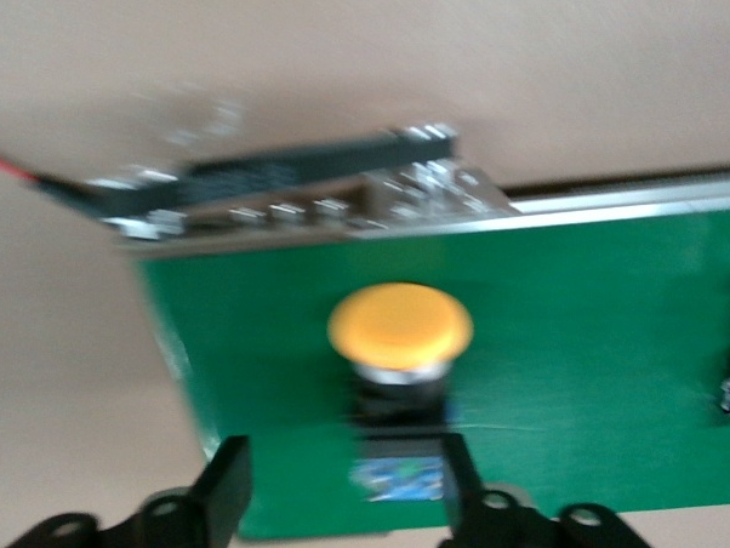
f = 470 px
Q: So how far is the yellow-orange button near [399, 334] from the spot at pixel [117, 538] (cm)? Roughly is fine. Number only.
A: 9
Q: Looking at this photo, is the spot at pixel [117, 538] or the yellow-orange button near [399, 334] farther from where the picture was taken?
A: yellow-orange button near [399, 334]
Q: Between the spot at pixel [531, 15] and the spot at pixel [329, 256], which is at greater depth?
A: spot at pixel [531, 15]
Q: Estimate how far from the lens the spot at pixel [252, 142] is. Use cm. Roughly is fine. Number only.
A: 21
